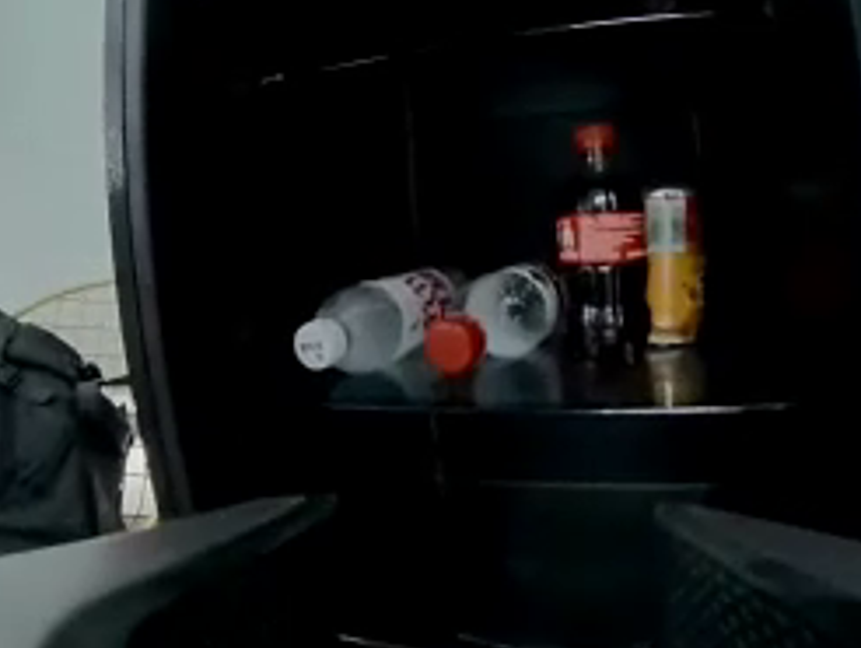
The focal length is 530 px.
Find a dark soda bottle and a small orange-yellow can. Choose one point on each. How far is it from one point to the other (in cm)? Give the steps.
Dark soda bottle: at (607, 232), depth ≈ 34.8 cm
Small orange-yellow can: at (677, 218), depth ≈ 38.9 cm
Difference across the image ≈ 6.5 cm
Depth difference = 38.9 - 34.8 = 4.1 cm
Straight-line distance = sqrt(difference across the image^2 + depth difference^2) = sqrt(6.5^2 + 4.1^2) = 7.7 cm
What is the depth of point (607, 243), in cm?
34.8
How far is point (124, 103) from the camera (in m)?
0.242
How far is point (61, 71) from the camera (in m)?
0.842
